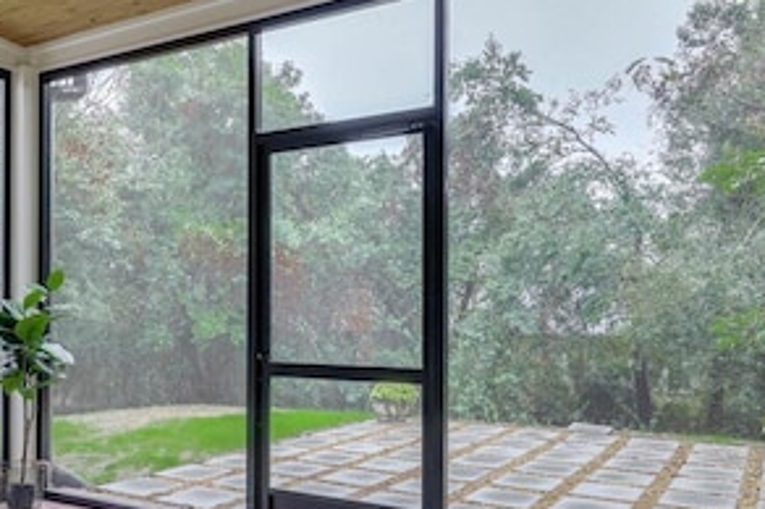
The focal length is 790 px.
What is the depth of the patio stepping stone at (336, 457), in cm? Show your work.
Edges: (300, 460), (362, 450)
Physical size ≈ 31.3 cm
Size in the image = √((362 - 300)² + (460 - 450)²) = 63 px
Depth = focal length · physical size / size in the image = 790 · 31.3 / 63 = 392.5 cm
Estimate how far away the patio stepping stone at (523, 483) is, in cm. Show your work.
Edges: (499, 476), (558, 486)
Physical size ≈ 30.0 cm
Size in the image = √((558 - 499)² + (486 - 476)²) = 60 px
Depth = focal length · physical size / size in the image = 790 · 30.0 / 60 = 395.0 cm
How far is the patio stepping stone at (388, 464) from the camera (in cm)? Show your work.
Edges: (359, 469), (419, 457)
Physical size ≈ 29.3 cm
Size in the image = √((419 - 359)² + (469 - 457)²) = 61 px
Depth = focal length · physical size / size in the image = 790 · 29.3 / 61 = 379.5 cm
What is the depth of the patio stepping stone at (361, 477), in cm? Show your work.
Edges: (323, 476), (391, 479)
Physical size ≈ 33.2 cm
Size in the image = √((391 - 323)² + (479 - 476)²) = 68 px
Depth = focal length · physical size / size in the image = 790 · 33.2 / 68 = 385.7 cm
